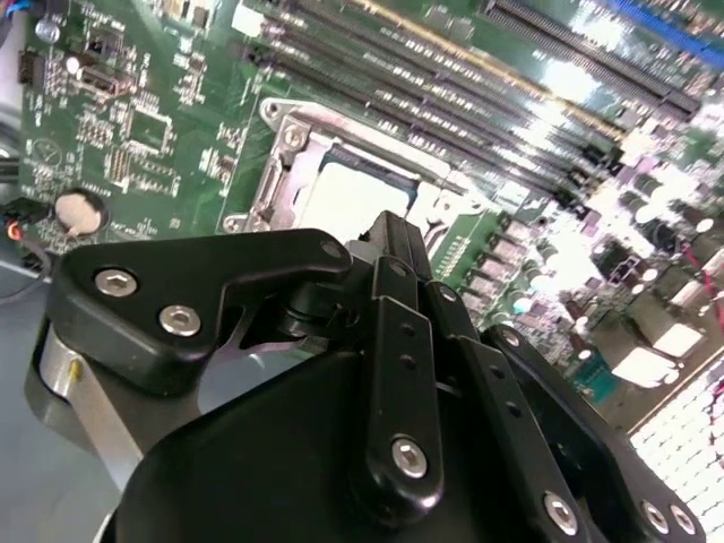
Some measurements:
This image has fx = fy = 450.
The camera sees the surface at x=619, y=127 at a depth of 7.0 inches.
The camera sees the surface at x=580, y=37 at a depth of 6.1 inches.
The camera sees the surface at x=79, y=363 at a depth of 2.8 inches.
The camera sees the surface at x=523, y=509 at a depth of 2.5 inches.
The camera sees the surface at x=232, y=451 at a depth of 2.4 inches.
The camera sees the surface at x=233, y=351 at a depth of 3.9 inches.
